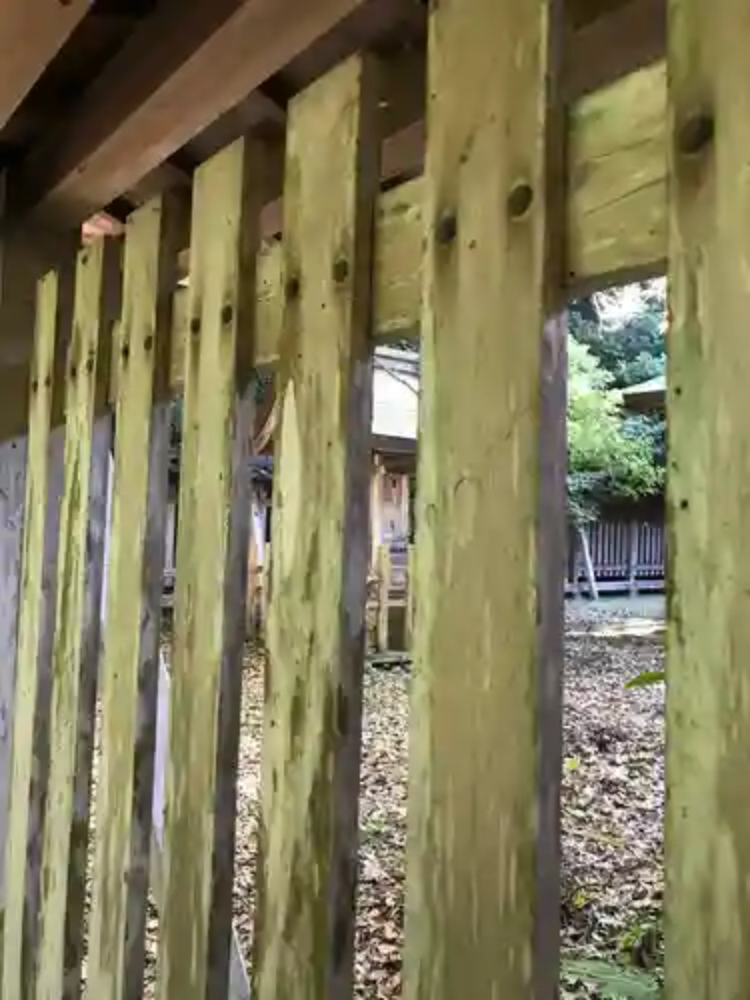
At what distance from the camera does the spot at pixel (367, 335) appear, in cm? Looks like 229.9cm.
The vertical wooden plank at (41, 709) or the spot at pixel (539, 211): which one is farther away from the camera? Farther: the vertical wooden plank at (41, 709)
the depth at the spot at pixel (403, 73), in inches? The spot at pixel (403, 73) sits about 93.1in away.
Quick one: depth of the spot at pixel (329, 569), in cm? The spot at pixel (329, 569) sits about 229.6cm away.
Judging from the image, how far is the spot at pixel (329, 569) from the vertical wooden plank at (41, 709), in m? Straight line: 0.706m.
